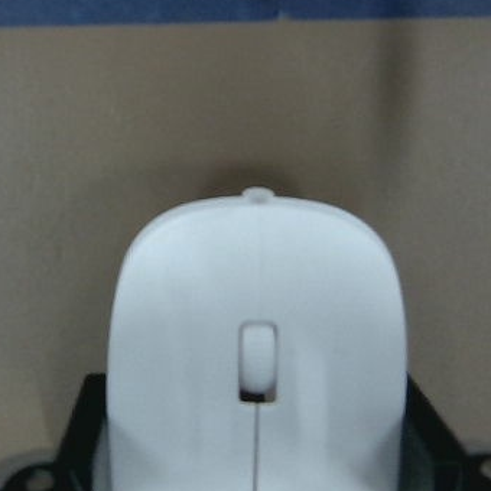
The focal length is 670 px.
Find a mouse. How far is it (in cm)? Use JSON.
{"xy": [257, 376], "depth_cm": 12.8}
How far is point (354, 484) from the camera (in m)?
0.130
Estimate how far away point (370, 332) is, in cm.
12.8
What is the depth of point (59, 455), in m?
0.119
